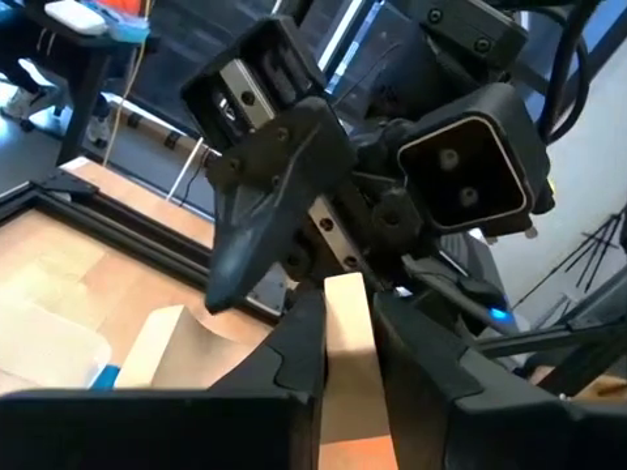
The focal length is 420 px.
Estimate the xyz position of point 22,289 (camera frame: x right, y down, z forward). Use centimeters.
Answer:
(-27.8, 5.2, 39.1)

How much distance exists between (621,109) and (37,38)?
339.1 cm

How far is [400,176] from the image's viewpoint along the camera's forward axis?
19.0 cm

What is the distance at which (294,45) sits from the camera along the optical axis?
161mm

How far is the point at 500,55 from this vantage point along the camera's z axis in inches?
8.03

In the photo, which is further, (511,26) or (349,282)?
(511,26)

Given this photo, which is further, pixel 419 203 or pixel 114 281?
pixel 114 281

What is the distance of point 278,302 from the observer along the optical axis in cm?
56.9

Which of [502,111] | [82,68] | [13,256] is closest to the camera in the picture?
[502,111]

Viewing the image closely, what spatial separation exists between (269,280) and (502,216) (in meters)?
0.455

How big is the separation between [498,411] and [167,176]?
2.814 m

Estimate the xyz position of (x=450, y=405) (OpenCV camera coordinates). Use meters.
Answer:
(0.019, 0.024, 0.059)

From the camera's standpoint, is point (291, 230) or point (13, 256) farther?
point (13, 256)

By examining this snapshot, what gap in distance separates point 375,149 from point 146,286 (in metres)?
0.388

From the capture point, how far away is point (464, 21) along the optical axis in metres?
0.203

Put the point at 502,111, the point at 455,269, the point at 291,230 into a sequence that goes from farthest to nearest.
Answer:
the point at 455,269, the point at 502,111, the point at 291,230

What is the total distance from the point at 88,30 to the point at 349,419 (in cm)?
178.6

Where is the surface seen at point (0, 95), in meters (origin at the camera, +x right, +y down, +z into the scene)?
(-1.805, -0.803, 2.360)

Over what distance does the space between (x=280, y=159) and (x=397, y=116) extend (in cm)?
9.6

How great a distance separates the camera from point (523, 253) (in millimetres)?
3138

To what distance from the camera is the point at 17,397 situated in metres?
0.035

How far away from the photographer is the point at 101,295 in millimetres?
439

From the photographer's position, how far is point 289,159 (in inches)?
6.15
